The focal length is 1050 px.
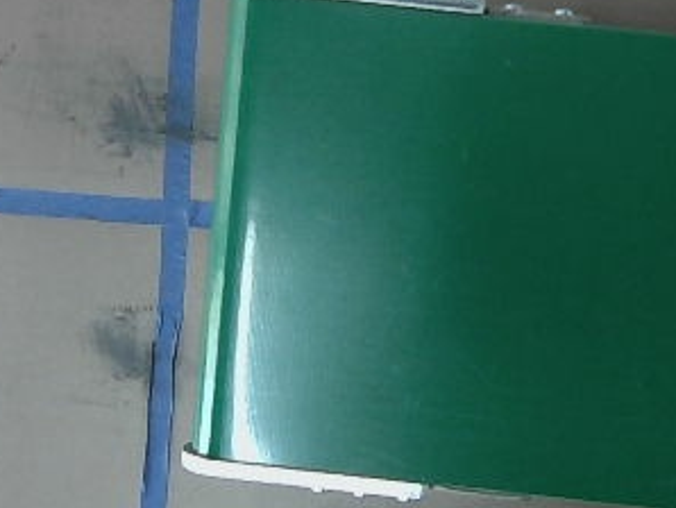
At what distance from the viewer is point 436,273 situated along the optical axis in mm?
330

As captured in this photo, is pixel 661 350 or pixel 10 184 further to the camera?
pixel 10 184

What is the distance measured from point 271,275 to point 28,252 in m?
0.128

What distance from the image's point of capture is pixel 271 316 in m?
0.338

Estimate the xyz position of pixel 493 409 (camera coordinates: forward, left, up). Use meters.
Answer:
(0.331, -0.050, -0.050)

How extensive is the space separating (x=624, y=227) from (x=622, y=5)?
104mm

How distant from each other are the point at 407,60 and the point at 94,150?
0.145 m

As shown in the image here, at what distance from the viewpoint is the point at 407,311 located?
0.332m

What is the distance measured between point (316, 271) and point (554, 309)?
7.6cm

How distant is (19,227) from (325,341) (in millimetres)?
149

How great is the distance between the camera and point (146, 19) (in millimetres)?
404

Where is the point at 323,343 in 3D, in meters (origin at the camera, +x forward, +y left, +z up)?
(0.336, 0.005, -0.029)

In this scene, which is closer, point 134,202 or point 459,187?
point 459,187

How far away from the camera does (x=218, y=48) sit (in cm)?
40.1

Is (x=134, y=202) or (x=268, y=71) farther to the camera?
(x=134, y=202)

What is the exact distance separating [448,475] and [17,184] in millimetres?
203

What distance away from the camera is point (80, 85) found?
0.409 meters

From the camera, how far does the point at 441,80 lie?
1.064 feet

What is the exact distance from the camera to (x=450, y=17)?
1.056ft

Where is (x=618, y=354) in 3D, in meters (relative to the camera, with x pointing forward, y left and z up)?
(0.326, -0.088, -0.032)

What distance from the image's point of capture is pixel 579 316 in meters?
0.326
